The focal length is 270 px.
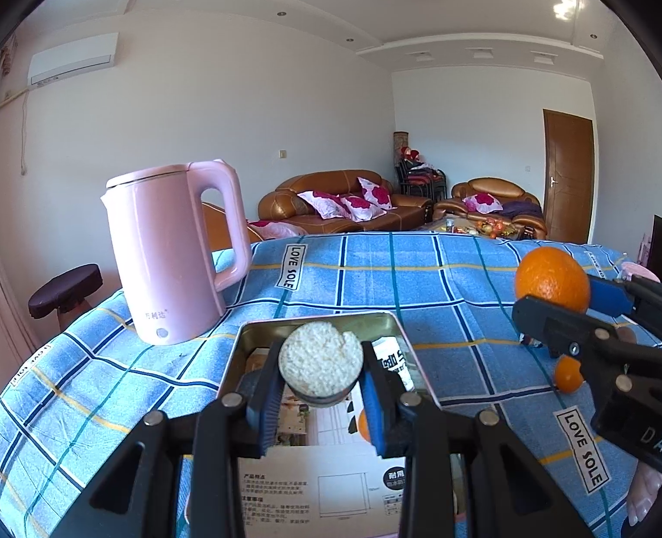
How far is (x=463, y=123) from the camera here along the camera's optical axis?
335.4 centimetres

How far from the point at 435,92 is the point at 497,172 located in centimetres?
164.9

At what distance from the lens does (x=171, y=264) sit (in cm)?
26.8

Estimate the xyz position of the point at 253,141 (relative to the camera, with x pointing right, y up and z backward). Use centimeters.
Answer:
(-74.1, 125.3, -229.4)

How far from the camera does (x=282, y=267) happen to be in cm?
40.9

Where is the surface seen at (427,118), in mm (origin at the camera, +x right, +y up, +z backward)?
(1608, 2510, -3687)

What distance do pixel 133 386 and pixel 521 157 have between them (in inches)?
177.47

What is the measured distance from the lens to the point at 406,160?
146.69 inches

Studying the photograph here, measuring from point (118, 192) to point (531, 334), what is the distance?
0.37 metres

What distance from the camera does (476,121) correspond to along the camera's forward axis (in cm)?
320.1

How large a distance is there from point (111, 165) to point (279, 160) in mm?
1675

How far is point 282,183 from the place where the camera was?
2.65 metres

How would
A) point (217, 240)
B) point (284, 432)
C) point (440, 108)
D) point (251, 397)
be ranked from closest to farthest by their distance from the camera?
point (251, 397) → point (284, 432) → point (217, 240) → point (440, 108)

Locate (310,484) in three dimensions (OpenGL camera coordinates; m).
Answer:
(-0.012, -0.141, -0.132)

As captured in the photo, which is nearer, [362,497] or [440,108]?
[362,497]

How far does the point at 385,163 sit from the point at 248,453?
4.38 m

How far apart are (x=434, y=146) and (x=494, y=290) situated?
427.0 centimetres

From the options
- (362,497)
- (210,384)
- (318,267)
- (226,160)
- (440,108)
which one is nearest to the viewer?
(362,497)

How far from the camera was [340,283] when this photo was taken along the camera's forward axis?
37.8 centimetres

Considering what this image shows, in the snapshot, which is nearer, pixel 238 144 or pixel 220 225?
pixel 220 225

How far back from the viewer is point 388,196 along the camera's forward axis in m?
3.14

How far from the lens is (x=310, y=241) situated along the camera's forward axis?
17.45 inches
